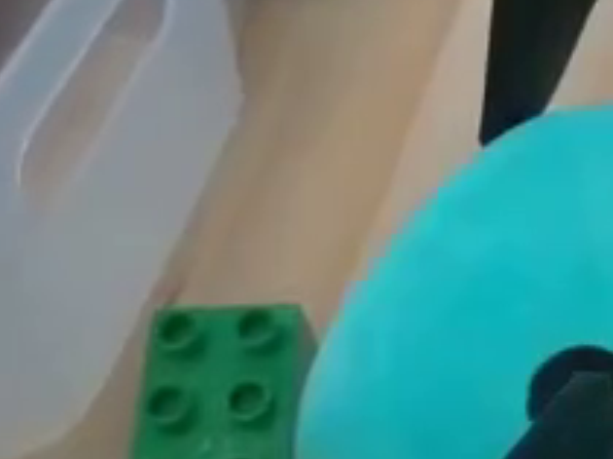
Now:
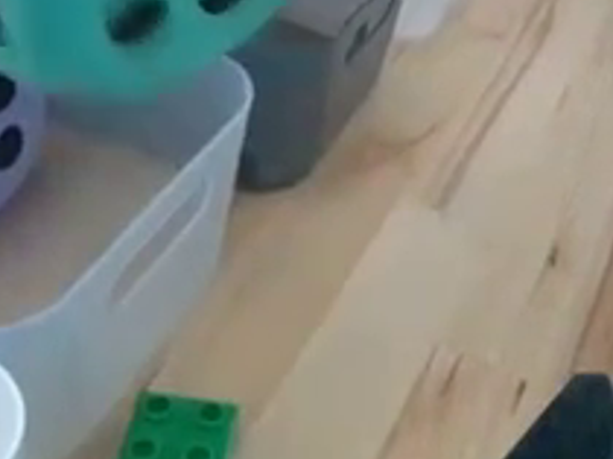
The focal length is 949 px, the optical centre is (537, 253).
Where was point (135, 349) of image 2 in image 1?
[135, 254]
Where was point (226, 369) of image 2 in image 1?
[278, 253]
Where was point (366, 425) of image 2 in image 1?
hidden
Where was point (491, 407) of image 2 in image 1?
out of view
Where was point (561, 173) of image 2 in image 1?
out of view
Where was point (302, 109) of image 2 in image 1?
out of view
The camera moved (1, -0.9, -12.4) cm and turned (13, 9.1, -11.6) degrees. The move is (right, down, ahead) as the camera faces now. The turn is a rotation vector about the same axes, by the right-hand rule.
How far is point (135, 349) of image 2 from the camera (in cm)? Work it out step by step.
Same point in image 1: (135, 254)
Lens distortion: small
With the camera's turn undone = (135, 254) rotated by (-13, -9.1, 11.6) degrees = (-80, 374)
Shift in x = -80 - 135 = -215 px
Pixels from centre = -80 - 537 = -617 px
Depth = (focal length · move right - pixels from centre · move ahead) / shift = (949 · 1 - (-617) · (-12.4)) / (-215) = (949 - 7650.8) / (-215) = -6701.8 / (-215) = 31.2 cm
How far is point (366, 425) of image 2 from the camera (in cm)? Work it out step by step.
Same point in image 1: hidden, so can't triangulate
Estimated depth ≈ 33.7 cm
